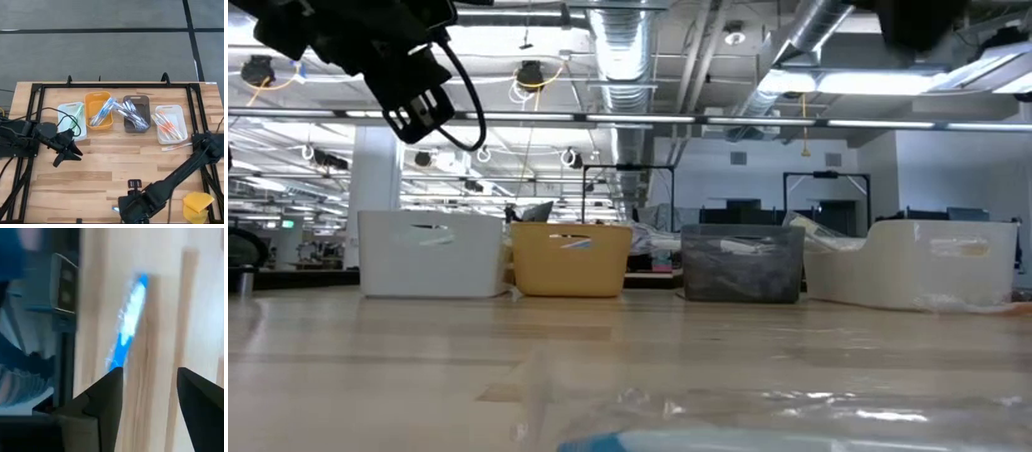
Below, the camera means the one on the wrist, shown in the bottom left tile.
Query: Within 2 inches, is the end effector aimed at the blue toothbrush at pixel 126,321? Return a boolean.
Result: true
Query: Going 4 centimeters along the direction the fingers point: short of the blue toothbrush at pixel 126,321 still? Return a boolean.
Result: true
